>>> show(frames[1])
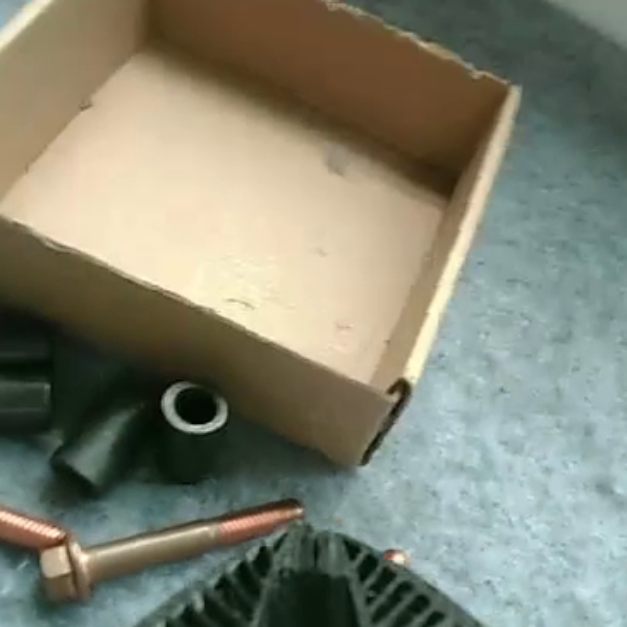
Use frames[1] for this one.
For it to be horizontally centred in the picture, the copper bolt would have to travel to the right.
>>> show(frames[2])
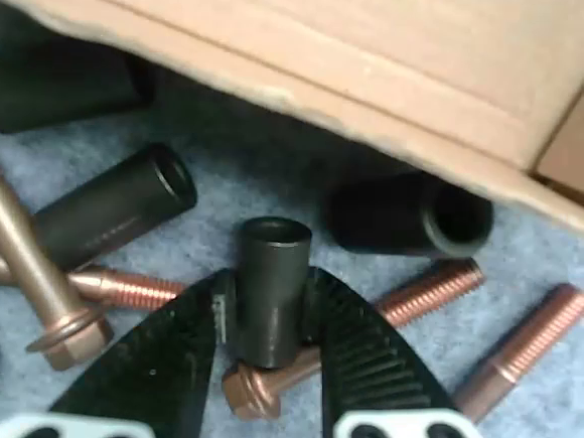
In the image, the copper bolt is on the right.
